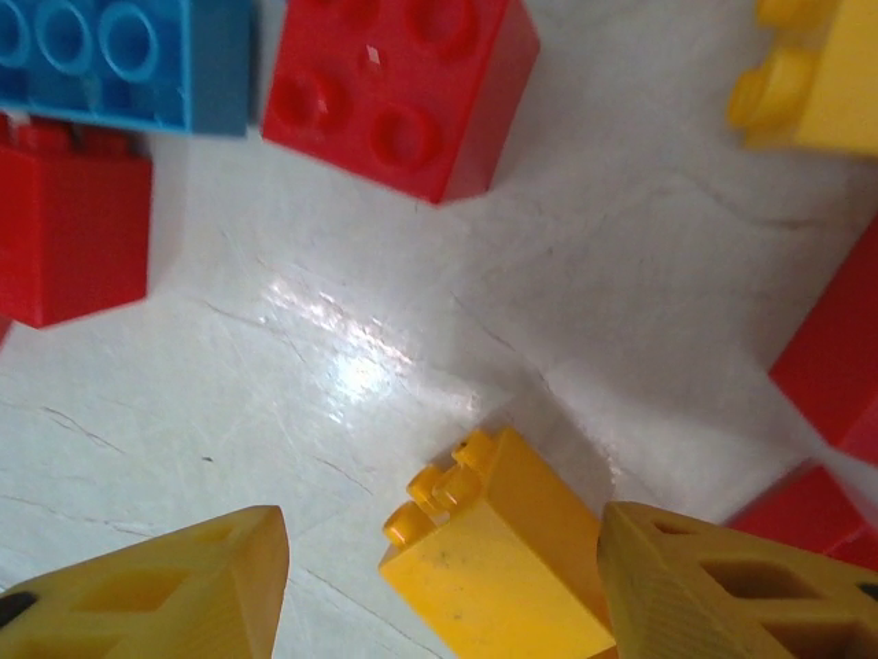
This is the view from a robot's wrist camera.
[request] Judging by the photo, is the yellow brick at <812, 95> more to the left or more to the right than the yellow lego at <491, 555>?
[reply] right
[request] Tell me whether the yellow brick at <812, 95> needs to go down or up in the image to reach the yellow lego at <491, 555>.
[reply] down
